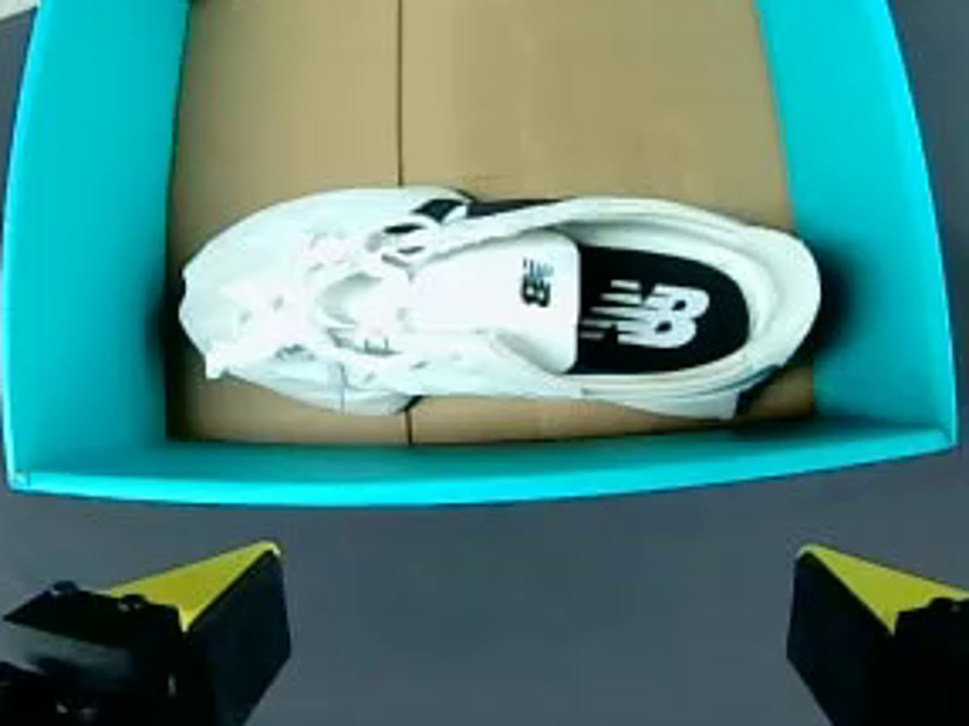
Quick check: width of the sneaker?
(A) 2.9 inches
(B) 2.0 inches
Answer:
(A)
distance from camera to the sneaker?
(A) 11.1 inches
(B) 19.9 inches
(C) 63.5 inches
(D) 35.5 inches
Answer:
(A)
